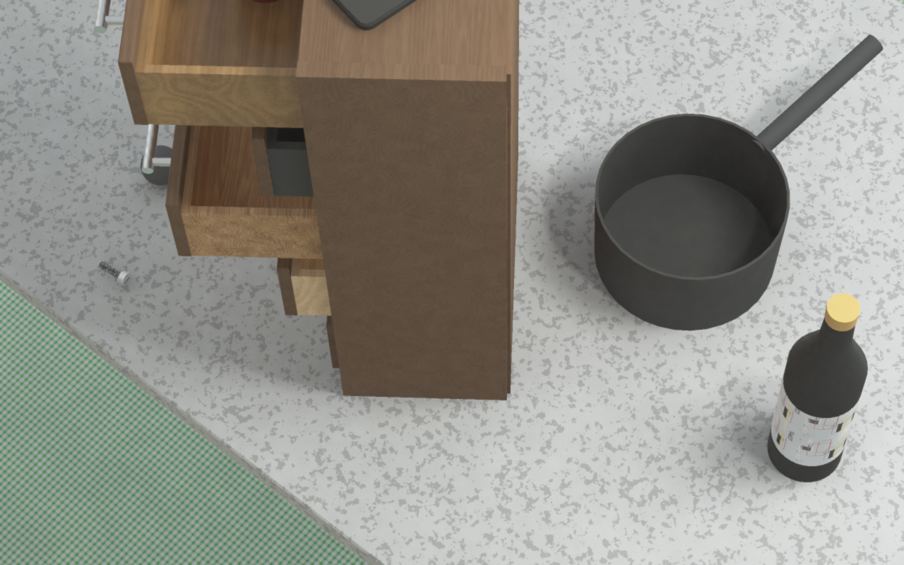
Input: From this vantage point, how far off is the bottle seen at (818, 395)?
Output: Roughly 2.07 m.
Input: How far off is the pot seen at (700, 210) from whoever took this picture?
Output: It's roughly 2.39 m from the lens.
Input: Please report the distance between the lens and the surface at (119, 34).
Output: 2.53 m, roughly.
